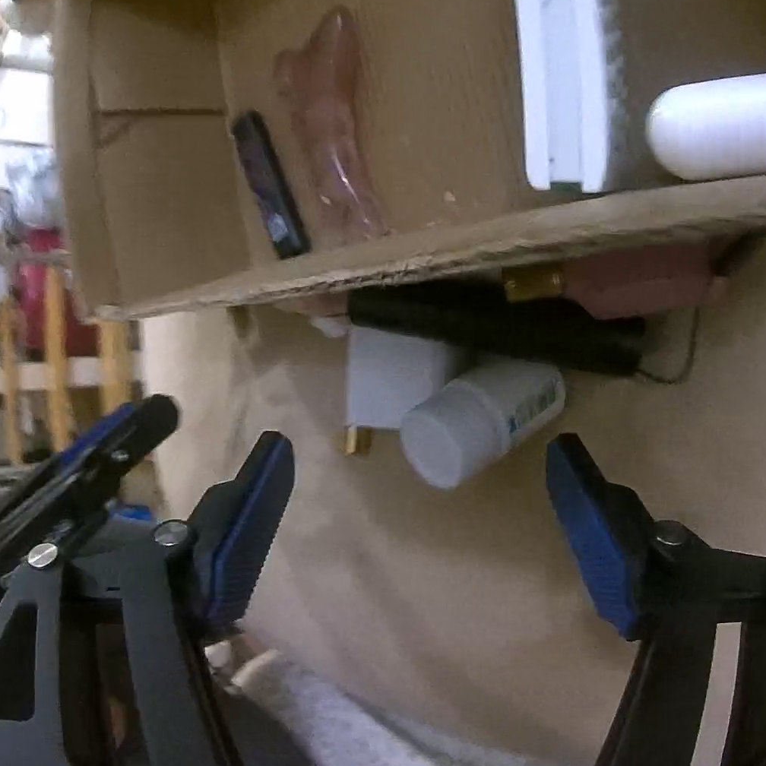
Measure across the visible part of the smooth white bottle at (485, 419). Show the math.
Real span ≈ 2.5 cm
Edge pixels: (456, 377), (508, 451)
Span in pixels = √((508 − 456)² + (451 − 377)²) = 90 px
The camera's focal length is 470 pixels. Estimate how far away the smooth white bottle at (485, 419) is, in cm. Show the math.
Depth = focal length × real span / span in pixels = 470 × 2.5 / 90 = 13.1 cm
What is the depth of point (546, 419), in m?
0.136
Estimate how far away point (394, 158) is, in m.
0.177
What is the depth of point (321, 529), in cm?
20.3
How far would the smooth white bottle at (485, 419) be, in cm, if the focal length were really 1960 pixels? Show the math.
Depth = focal length × real span / span in pixels = 1960 × 2.5 / 90 = 54.4 cm
